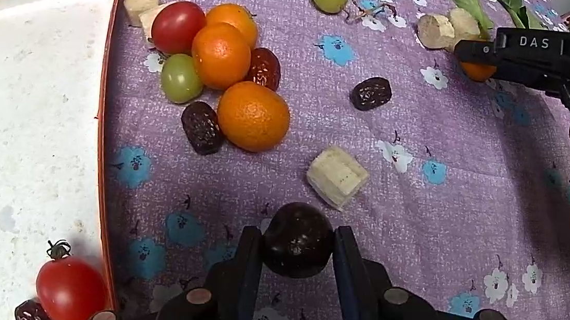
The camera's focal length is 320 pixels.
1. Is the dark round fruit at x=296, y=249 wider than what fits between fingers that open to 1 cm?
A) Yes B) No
A
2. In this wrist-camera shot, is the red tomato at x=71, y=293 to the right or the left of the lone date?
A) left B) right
A
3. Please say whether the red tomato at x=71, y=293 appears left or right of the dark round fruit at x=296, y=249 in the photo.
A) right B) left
B
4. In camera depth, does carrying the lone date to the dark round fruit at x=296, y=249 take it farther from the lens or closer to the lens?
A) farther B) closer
B
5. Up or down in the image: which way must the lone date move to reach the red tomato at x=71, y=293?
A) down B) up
A
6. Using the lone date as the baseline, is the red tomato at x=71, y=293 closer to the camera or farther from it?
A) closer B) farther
A
